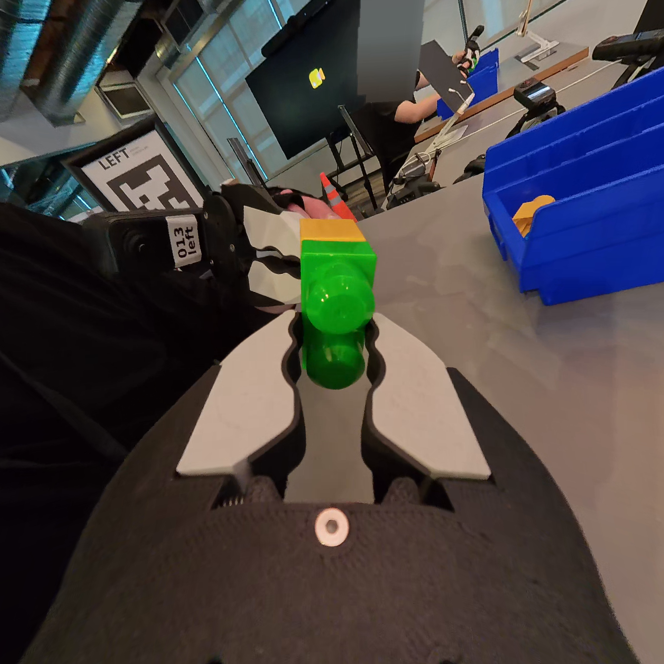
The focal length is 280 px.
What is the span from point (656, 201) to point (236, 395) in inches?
10.97

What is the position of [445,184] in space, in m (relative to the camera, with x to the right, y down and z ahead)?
(0.364, -0.472, 0.894)

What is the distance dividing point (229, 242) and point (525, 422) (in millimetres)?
258

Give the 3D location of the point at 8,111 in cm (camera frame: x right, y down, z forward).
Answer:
(-372.4, -253.6, 321.0)

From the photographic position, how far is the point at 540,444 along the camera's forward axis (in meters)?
0.18

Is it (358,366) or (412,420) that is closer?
(412,420)

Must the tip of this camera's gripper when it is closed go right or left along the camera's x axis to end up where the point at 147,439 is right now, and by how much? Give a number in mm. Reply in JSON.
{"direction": "left", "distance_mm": 47}

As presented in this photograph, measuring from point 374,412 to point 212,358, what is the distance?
0.40 meters

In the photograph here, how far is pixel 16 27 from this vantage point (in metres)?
2.44

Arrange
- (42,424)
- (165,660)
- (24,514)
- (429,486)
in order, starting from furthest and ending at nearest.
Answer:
(42,424), (24,514), (429,486), (165,660)

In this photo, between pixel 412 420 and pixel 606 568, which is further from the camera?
pixel 606 568

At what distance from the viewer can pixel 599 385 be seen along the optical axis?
19.1 centimetres

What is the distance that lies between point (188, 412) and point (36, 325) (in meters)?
0.30

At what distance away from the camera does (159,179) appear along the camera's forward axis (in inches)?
28.94

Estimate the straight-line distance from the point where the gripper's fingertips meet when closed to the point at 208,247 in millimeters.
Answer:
167

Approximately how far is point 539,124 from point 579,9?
4.97 m

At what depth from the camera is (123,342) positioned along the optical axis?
0.32m

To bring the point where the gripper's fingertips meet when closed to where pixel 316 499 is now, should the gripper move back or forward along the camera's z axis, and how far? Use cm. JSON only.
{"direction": "forward", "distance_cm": 8.0}

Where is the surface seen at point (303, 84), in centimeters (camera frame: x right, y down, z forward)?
(-33.2, -288.2, 324.5)

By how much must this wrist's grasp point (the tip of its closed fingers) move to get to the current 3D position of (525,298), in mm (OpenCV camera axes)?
(191, -25, 131)

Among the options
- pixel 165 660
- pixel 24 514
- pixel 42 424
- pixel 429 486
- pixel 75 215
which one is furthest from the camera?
pixel 75 215

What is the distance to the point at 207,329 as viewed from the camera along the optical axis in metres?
0.41

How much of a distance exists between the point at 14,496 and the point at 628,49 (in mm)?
1133

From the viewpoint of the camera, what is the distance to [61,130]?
371.6cm

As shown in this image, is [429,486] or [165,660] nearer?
[165,660]

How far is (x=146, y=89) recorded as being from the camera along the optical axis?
4456 millimetres

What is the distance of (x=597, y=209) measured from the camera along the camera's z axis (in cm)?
19.0
